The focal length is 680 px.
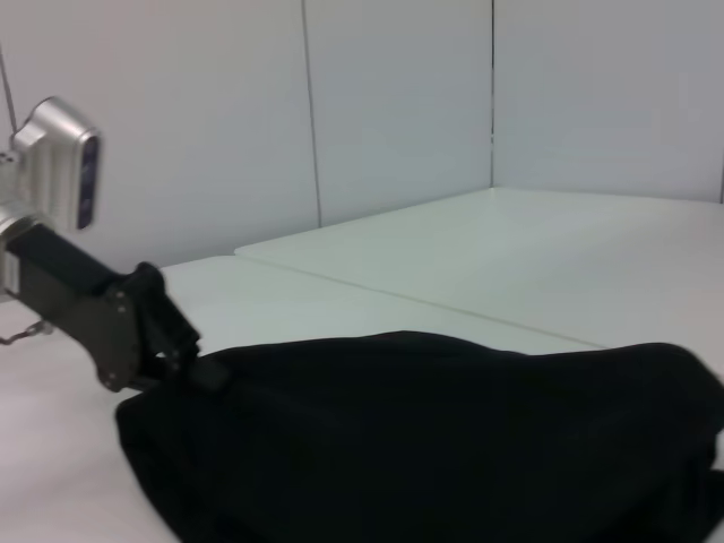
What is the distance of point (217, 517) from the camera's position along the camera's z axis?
0.33 m

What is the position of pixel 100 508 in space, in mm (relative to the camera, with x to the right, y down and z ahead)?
(-136, 119, 350)

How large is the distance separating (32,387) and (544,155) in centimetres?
92.2

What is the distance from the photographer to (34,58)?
2.502 feet

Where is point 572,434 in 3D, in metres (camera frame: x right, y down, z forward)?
(0.107, 0.085, 0.363)

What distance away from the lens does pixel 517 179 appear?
123.9cm

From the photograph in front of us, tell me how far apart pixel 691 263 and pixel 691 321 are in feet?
0.63

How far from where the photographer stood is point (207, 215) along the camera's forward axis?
0.93 meters

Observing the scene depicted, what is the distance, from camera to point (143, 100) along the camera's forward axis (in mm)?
846

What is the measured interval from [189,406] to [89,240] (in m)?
0.50

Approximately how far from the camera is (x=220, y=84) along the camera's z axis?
0.90 m

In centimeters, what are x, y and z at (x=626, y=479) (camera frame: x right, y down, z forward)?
(12.3, 9.9, 33.1)

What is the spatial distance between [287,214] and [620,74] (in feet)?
1.81

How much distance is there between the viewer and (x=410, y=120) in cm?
112.4

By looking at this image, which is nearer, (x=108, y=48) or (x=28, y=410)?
(x=28, y=410)

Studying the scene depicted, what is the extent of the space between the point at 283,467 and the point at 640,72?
90.7 cm

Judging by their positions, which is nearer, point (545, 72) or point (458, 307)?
point (458, 307)

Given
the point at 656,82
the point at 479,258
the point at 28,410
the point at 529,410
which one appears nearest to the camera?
the point at 529,410

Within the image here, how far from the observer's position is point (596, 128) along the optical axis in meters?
1.11

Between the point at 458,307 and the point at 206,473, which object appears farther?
the point at 458,307

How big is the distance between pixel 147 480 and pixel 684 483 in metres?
0.27

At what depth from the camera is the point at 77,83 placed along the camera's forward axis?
2.608 feet

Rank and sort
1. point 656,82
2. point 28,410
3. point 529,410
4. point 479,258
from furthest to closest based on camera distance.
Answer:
point 656,82, point 479,258, point 28,410, point 529,410
